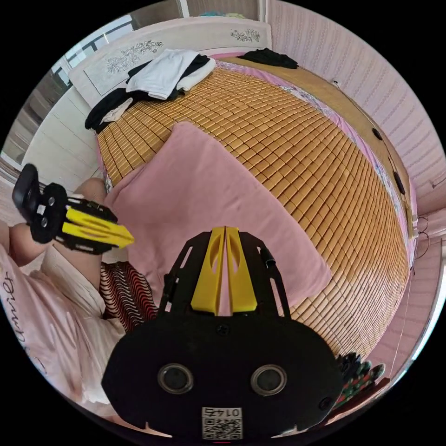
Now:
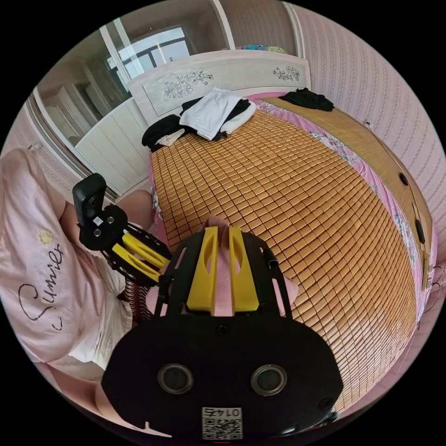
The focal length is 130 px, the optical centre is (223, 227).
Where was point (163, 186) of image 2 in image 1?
[115, 165]
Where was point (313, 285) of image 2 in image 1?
[320, 240]
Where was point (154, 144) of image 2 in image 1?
[98, 124]
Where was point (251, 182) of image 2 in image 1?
[224, 135]
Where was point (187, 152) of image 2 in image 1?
[139, 119]
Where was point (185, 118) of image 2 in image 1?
[133, 83]
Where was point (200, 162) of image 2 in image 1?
[156, 126]
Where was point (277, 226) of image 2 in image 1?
[268, 181]
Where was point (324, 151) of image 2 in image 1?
[297, 102]
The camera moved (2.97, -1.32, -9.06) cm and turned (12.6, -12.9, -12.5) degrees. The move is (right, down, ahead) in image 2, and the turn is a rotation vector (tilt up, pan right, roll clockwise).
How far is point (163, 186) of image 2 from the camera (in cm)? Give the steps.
Match in image 1: (115, 165)
Lens distortion: too large to triangulate
Estimated depth ≈ 52.5 cm
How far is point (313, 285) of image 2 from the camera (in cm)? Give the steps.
Match in image 1: (320, 240)
Lens distortion: too large to triangulate
Estimated depth ≈ 28.3 cm
